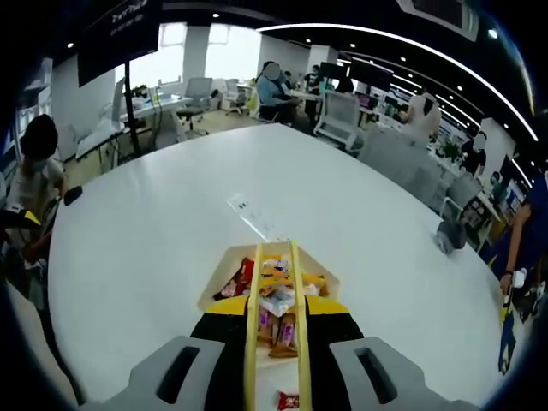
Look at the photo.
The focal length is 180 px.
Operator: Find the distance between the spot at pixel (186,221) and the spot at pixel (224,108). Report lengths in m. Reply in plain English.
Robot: The vector from the spot at pixel (186,221) to the spot at pixel (224,108) has a length of 4.681 meters.
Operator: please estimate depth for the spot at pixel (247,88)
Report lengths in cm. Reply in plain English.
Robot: Along the camera's viewing axis, the spot at pixel (247,88) is 348.1 centimeters out.
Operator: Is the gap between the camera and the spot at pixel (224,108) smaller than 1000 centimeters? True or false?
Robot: true
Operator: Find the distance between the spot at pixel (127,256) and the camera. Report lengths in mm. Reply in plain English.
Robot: Measured from the camera, the spot at pixel (127,256) is 260 millimeters away.
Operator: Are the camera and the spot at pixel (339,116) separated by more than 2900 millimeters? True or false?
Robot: false
